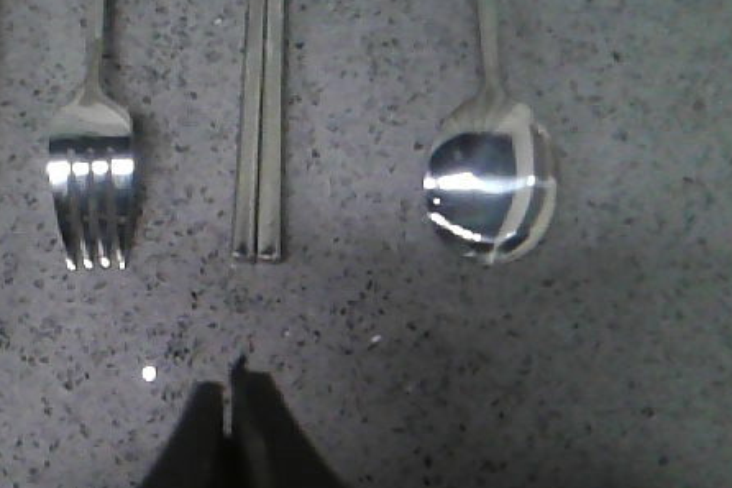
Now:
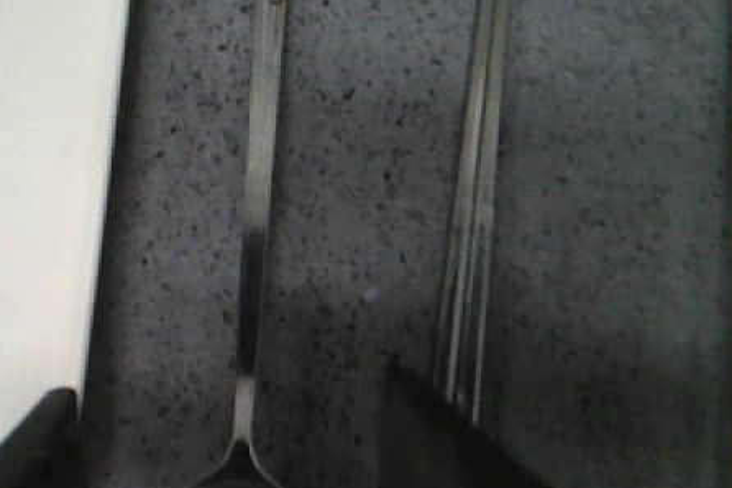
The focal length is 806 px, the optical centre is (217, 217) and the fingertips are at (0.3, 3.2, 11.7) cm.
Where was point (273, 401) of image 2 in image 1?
[125, 77]
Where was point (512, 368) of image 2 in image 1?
[311, 31]
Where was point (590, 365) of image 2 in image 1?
[371, 23]
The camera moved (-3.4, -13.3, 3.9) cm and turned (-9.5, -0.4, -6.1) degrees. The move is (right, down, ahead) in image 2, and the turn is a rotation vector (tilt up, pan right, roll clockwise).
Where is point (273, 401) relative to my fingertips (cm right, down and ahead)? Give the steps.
In image 1: (125, 77)
Lens distortion: small
With the camera's turn undone = (125, 77) rotated by (9.5, 0.4, 6.1) degrees = (150, -75)
Shift in y = -75 − 401 = -476 px
Pixels from centre = -75 − 217 = -292 px
Depth = (focal length × move down − pixels from centre × move ahead) / shift = (806 × (-13.3) − (-292) × 3.9) / (-476) = (-10719.8 − (-1138.8)) / (-476) = -9581 / (-476) = 20.1 cm
Right of the camera = (x − centre x) × depth / focal length = (273 − 217) × 20.1 / 806 = 1.4 cm
Down from the camera = (y − centre y) × depth / focal length = (401 − 217) × 20.1 / 806 = 4.6 cm
From the fingertips = (right, down, depth) − fingertips = (1.4, 4.6, 20.1) − (0.3, 3.2, 11.7) = (1.1, 1.4, 8.4) cm
Would closing now pinch that exact spot? no
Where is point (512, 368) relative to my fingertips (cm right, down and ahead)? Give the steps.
In image 1: (311, 31)
Lens distortion: small
With the camera's turn undone = (311, 31) rotated by (9.5, 0.4, 6.1) degrees = (350, -104)
Shift in y = -104 − 368 = -472 px
Pixels from centre = -104 − 217 = -321 px
Depth = (focal length × move down − pixels from centre × move ahead) / shift = (806 × (-13.3) − (-321) × 3.9) / (-472) = (-10719.8 − (-1251.9)) / (-472) = -9467.9 / (-472) = 20.1 cm
Right of the camera = (x − centre x) × depth / focal length = (512 − 217) × 20.1 / 806 = 7.4 cm
Down from the camera = (y − centre y) × depth / focal length = (368 − 217) × 20.1 / 806 = 3.8 cm
From the fingertips = (right, down, depth) − fingertips = (7.4, 3.8, 20.1) − (0.3, 3.2, 11.7) = (7.1, 0.6, 8.4) cm
Would closing now pinch that exact spot? no
